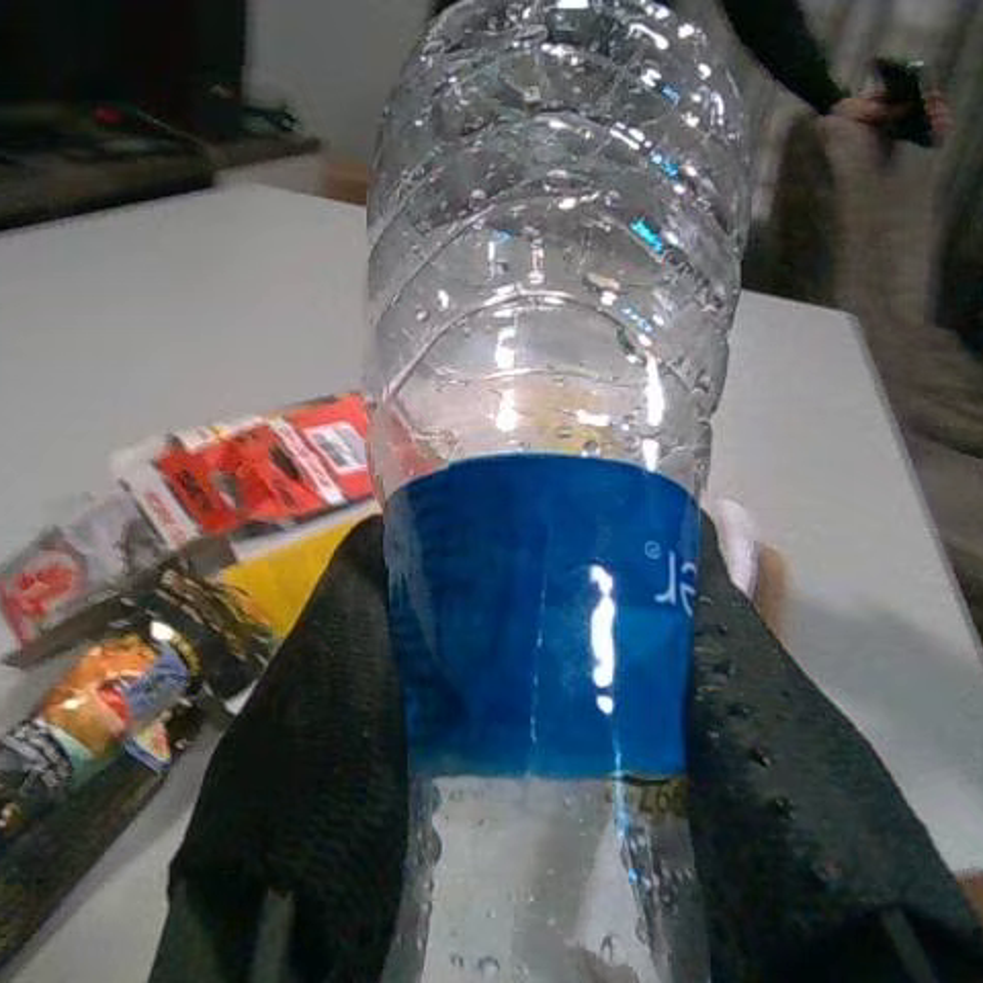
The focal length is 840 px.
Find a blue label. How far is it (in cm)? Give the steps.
Location: (543, 568)
Edges: (541, 455), (541, 775)
Span in pixels = 775 − 455 = 320 px
Actual span ≈ 2.4 cm
Distance from the camera = focal length × actual span ÷ span in pixels = 840 × 2.4 ÷ 320 = 6.3 cm
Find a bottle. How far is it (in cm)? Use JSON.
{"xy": [558, 203], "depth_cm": 9.4}
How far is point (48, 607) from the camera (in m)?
0.275
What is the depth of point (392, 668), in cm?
6.9
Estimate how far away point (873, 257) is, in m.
1.013
